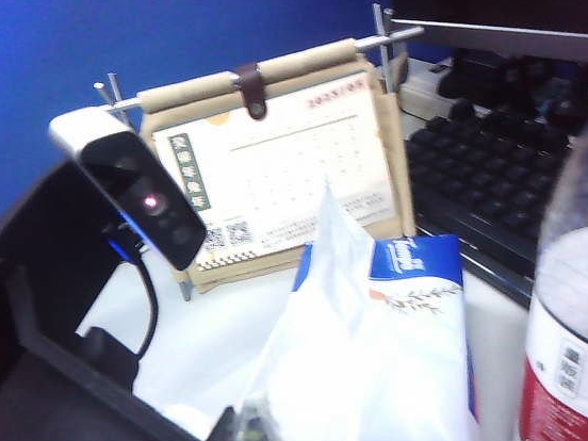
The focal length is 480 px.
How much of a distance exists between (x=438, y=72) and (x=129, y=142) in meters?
0.479

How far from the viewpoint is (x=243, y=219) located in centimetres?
37.7

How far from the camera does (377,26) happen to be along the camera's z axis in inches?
13.68

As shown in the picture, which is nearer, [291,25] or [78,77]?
[78,77]

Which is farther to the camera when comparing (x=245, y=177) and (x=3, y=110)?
(x=3, y=110)

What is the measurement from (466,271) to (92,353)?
274mm

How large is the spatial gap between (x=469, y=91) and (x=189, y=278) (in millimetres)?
324

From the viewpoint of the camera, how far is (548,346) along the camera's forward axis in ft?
0.551

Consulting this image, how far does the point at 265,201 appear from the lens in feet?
1.221

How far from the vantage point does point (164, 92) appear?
0.356 meters

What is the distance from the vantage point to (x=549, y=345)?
0.549 feet

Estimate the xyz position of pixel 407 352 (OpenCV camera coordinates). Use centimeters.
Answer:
(5.4, 6.3, 23.2)

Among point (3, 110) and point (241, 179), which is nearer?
point (241, 179)

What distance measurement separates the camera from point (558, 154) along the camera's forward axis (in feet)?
1.232

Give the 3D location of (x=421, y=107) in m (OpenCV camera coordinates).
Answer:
(0.139, -0.124, 0.533)

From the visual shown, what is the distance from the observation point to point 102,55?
19.54 inches

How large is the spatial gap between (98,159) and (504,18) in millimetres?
266

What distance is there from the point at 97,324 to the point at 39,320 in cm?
27.6

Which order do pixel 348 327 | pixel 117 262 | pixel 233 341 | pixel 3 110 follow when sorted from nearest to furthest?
pixel 117 262 → pixel 348 327 → pixel 233 341 → pixel 3 110

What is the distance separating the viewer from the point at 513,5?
0.983ft

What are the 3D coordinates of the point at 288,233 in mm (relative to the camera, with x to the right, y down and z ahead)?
(-5, 10, 379)

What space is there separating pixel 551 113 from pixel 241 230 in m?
0.276

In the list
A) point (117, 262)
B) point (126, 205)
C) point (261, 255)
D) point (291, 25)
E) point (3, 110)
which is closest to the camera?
point (126, 205)
